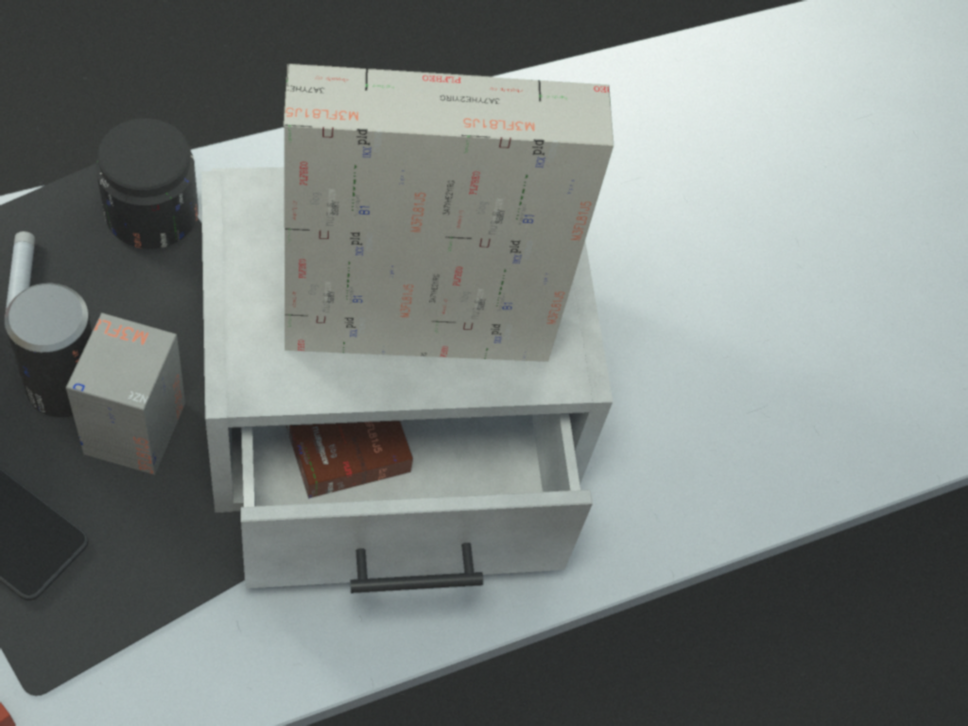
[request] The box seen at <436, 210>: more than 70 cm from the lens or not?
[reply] yes
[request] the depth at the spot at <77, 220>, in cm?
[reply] The distance between the lens and the spot at <77, 220> is 140 cm.
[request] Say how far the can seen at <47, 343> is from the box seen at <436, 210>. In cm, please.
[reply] distance from the can seen at <47, 343> to the box seen at <436, 210> is roughly 38 cm
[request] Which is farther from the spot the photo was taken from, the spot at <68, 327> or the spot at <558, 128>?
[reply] Out of the spot at <68, 327> and the spot at <558, 128>, the one further from the camera is the spot at <68, 327>.
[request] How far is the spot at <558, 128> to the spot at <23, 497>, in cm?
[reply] In the real scene, the spot at <558, 128> and the spot at <23, 497> are separated by 59 cm, point to point.
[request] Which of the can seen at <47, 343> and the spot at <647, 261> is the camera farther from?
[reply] Between the can seen at <47, 343> and the spot at <647, 261>, the object deeper in the scene is the spot at <647, 261>.
